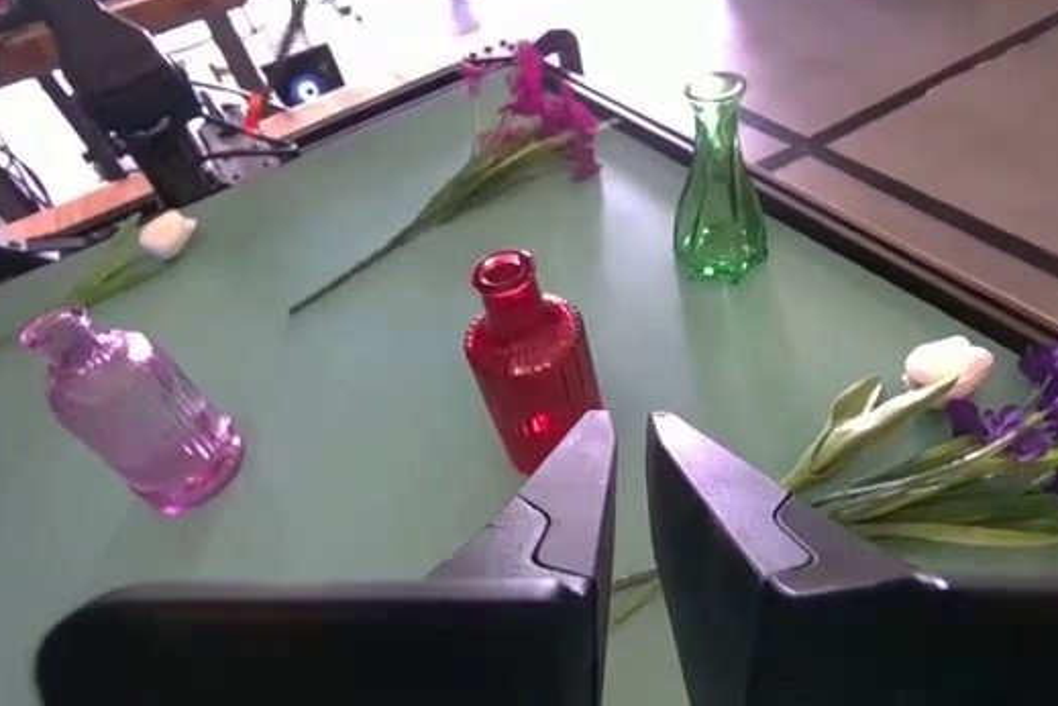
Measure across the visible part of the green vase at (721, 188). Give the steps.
Physical span ≈ 13.3 cm
Endpoints: (721, 74), (721, 280)
Span in the image = 280 - 74 = 206 px
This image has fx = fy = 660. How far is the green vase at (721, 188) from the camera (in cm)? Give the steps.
Distance from the camera = focal length · physical span / span in the image = 660 · 13.3 / 206 = 42.6 cm
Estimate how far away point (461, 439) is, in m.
0.396
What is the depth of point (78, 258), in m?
0.588
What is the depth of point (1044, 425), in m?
0.291
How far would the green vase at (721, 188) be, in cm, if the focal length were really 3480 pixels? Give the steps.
Distance from the camera = focal length · physical span / span in the image = 3480 · 13.3 / 206 = 224.7 cm
